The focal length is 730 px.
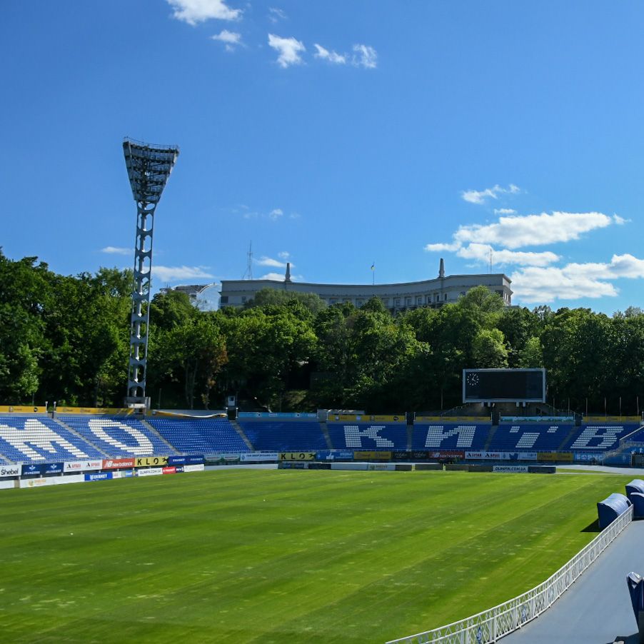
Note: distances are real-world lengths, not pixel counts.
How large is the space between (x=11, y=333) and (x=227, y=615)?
5813 cm

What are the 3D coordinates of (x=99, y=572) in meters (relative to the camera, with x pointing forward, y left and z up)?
(24.64, 7.46, -8.42)

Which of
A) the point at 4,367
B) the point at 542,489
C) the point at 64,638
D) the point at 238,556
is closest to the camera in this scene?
the point at 64,638

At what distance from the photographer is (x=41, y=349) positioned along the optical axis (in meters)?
78.6

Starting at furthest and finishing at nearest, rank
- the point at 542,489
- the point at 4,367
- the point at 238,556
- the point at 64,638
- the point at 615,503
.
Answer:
the point at 4,367 → the point at 542,489 → the point at 615,503 → the point at 238,556 → the point at 64,638

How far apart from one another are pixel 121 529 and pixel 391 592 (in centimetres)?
1625

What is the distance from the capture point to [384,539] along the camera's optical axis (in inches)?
1217

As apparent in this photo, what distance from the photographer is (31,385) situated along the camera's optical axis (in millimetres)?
72188

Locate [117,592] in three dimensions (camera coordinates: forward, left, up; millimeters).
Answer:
(21984, 6124, -8112)

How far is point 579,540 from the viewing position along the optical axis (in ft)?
101

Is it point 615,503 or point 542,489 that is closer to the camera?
point 615,503

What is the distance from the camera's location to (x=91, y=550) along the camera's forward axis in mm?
28703

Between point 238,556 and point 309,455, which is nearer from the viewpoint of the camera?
point 238,556

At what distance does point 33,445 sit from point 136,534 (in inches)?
1301

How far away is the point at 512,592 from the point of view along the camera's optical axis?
2170 centimetres

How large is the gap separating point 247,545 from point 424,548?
7.09 m

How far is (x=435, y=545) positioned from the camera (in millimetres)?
29641

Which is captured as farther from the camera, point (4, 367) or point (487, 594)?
point (4, 367)

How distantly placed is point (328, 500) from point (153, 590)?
76.5ft

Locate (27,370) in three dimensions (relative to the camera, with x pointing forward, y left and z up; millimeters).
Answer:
(72188, 28951, -4737)

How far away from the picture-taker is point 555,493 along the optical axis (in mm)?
48562

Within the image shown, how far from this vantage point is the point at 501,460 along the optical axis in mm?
78250

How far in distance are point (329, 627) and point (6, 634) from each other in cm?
792
